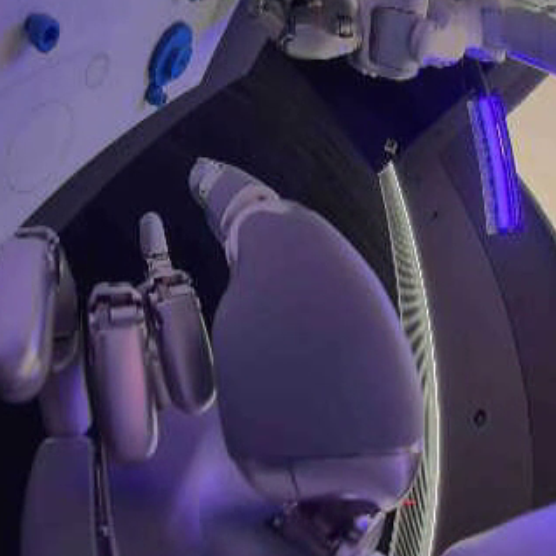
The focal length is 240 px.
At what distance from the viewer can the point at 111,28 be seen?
0.312 ft

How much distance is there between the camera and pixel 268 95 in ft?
4.823

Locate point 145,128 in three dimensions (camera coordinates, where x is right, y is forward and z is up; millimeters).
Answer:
(-183, 276, 175)

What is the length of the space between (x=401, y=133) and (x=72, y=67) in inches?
116.66

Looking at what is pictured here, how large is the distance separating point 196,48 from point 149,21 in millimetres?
132

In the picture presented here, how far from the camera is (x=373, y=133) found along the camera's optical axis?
7.723ft

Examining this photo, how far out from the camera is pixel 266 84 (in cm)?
150.8

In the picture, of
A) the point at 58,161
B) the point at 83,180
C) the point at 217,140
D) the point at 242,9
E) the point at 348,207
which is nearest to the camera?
the point at 58,161

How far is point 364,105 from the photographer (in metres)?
2.235

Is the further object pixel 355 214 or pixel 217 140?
pixel 355 214

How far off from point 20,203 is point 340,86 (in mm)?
2722

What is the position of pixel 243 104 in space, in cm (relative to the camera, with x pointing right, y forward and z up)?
(-16.7, 122.9, 81.4)

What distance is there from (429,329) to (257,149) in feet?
4.681

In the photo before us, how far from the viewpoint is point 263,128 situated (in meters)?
1.275

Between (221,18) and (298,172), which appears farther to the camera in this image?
(298,172)

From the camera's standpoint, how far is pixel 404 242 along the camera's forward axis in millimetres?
1987

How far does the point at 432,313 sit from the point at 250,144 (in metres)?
1.482

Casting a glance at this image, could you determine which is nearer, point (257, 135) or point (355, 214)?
point (257, 135)

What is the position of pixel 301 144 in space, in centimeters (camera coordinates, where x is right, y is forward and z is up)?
(18.5, 153.3, 72.4)

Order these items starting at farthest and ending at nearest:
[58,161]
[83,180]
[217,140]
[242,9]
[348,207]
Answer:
[348,207], [217,140], [242,9], [83,180], [58,161]

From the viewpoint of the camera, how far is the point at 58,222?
18.2cm

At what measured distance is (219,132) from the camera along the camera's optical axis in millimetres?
1016

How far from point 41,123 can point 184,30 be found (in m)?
0.155
